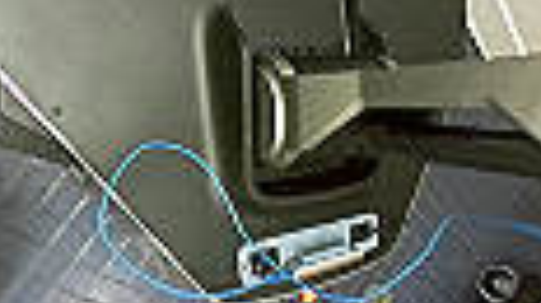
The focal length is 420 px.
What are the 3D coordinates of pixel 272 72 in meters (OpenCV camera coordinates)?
(0.003, -0.079, 0.427)

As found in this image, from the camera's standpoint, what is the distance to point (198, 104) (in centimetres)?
45.9

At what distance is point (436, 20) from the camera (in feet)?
2.08

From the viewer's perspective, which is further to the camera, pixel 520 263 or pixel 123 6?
pixel 520 263

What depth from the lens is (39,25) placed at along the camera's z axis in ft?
1.29

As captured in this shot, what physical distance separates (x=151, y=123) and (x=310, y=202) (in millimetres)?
219

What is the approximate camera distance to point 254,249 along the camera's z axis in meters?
0.49

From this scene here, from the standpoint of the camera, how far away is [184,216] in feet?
1.50

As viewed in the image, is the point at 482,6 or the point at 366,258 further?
the point at 482,6

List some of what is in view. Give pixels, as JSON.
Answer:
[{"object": "thin blue cable", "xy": [118, 188]}]

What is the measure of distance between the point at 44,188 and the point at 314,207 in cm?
44.0

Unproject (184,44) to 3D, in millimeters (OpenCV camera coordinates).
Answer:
(-88, -110, 451)

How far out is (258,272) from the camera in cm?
50.2

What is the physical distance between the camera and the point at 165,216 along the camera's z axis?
1.471 ft

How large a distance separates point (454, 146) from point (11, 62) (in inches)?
14.60

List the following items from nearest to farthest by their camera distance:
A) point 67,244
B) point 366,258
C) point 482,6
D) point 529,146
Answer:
point 529,146
point 366,258
point 67,244
point 482,6

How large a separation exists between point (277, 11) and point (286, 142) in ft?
0.66

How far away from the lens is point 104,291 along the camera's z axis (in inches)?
29.68
